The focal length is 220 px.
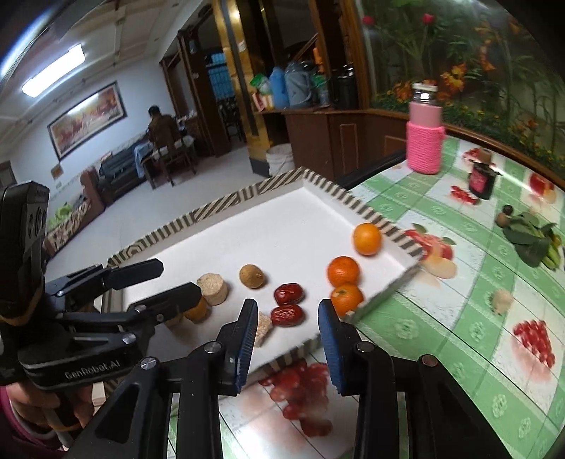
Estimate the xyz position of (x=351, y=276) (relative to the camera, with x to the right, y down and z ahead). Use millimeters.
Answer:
(61, 23, 191)

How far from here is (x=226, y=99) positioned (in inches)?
132.87

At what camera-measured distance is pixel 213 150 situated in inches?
130.13

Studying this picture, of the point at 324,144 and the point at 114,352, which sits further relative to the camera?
the point at 324,144

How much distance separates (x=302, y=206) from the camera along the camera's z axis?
311 mm

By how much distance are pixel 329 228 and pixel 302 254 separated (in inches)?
2.16

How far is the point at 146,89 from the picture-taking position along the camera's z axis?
2937 mm

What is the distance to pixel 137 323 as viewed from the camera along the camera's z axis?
0.096 metres

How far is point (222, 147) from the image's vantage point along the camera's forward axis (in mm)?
3331

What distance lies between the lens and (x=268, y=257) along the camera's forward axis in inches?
9.89

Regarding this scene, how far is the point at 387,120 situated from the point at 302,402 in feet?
4.583

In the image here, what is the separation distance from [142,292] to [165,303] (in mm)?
164

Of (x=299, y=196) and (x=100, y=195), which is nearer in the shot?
(x=299, y=196)

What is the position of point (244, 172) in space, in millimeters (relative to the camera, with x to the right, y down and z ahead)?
(-493, -972, 2524)

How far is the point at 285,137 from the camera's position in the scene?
75.16 inches

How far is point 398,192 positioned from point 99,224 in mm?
4076

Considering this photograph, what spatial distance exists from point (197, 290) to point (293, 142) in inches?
65.58

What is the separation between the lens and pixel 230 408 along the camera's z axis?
0.143m

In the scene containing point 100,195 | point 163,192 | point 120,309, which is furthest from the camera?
point 100,195

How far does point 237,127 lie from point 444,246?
14.222 feet

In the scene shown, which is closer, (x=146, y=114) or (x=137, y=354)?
(x=137, y=354)

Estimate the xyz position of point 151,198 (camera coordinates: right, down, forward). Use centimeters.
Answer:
(-190.9, -75.3, 265.5)

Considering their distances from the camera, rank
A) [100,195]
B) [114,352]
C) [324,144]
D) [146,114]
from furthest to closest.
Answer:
[146,114] → [100,195] → [324,144] → [114,352]
